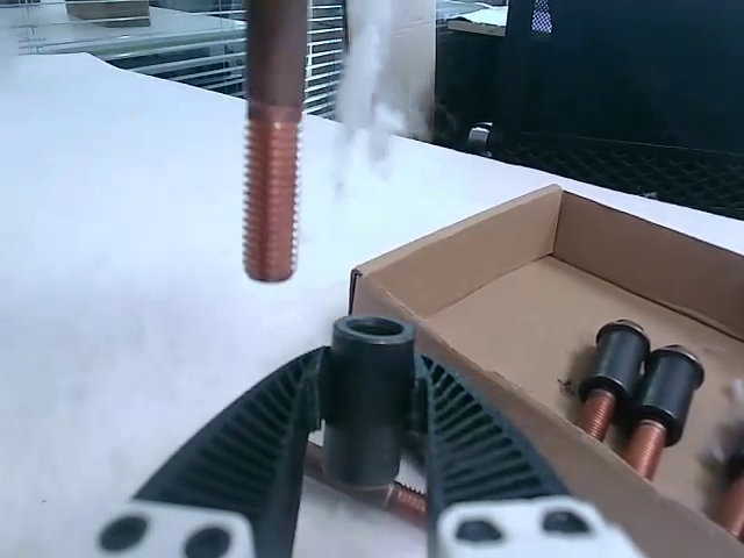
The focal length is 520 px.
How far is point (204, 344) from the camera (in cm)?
23.2
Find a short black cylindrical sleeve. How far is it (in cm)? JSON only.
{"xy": [369, 401], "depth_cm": 12.1}
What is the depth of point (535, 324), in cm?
26.3
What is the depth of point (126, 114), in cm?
52.0
